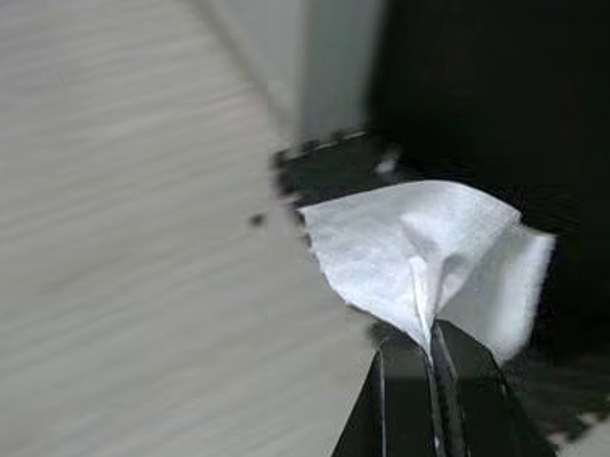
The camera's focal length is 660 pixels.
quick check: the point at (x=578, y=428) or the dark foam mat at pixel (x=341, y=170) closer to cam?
The point at (x=578, y=428).
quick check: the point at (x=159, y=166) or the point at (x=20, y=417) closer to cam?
The point at (x=20, y=417).
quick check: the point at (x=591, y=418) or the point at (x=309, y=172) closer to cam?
The point at (x=591, y=418).
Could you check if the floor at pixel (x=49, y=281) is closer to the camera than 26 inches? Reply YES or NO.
NO.
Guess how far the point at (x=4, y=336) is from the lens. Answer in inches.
35.5 inches.
